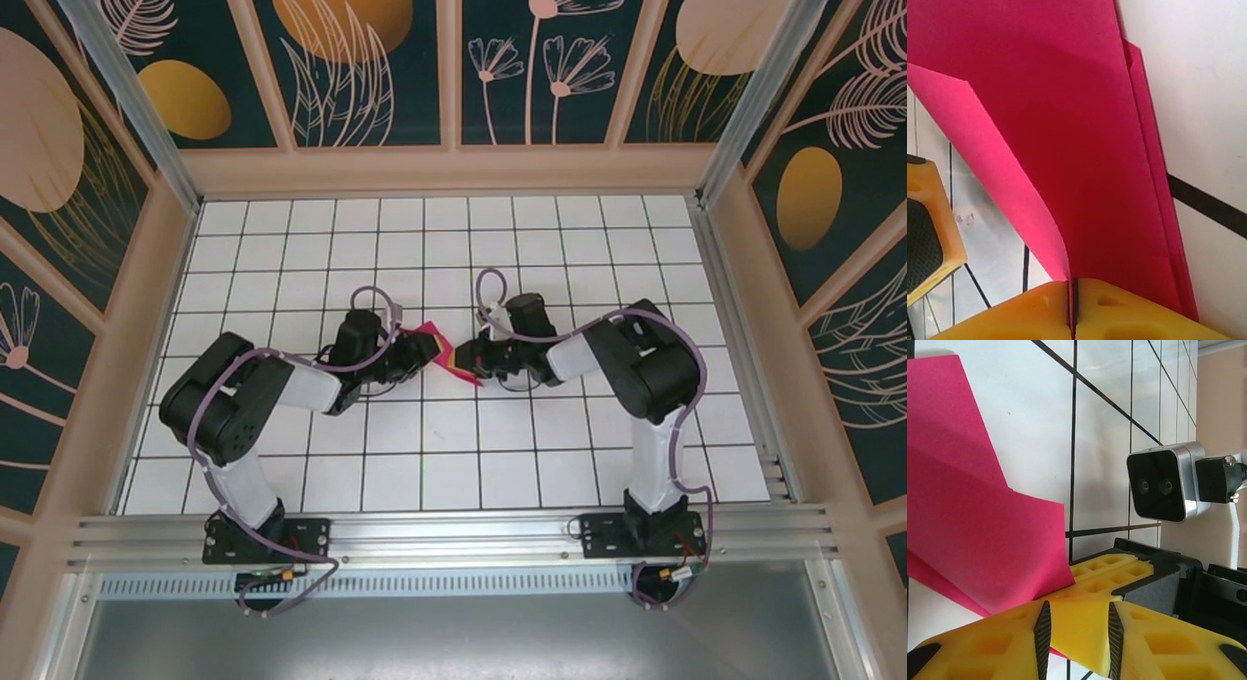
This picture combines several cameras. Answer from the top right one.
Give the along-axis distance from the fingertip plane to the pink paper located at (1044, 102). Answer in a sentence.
The fingertips would draw level with the pink paper located at (1044, 102) after a forward move of 32 millimeters.
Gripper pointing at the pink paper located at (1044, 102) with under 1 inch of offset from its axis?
No.
